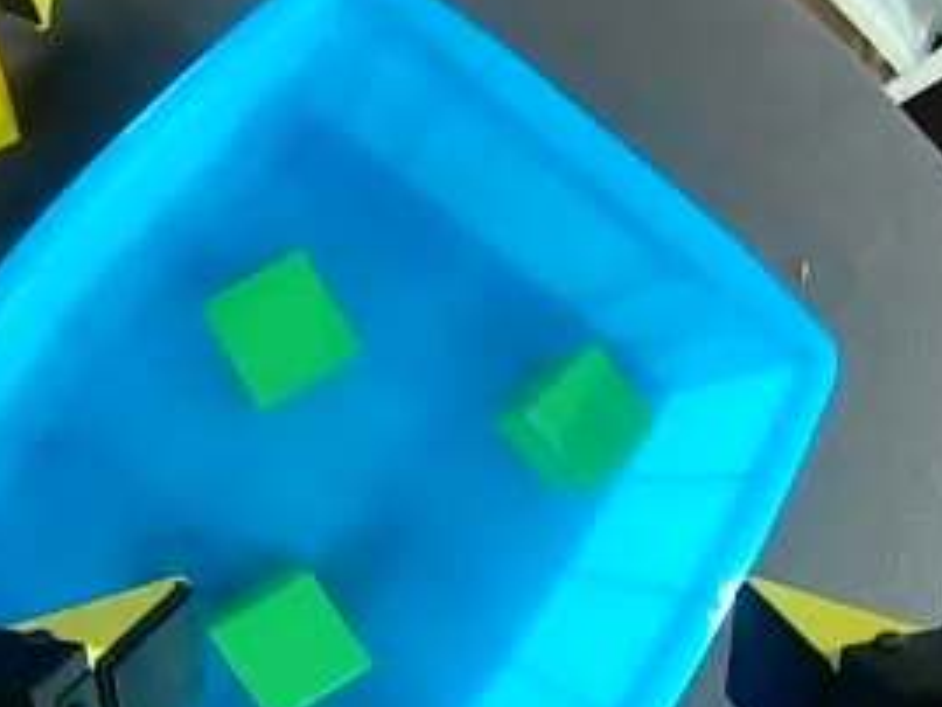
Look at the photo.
Q1. What would you say the width of the green cube @ [285, 337] is in centimeters? Tell me briefly.
A1. Probably around 2.8 cm.

Q2. Need depth of the green cube @ [285, 337] from the camera. Use centimeters. Tell me briefly.
A2. Looks like 17.3 cm.

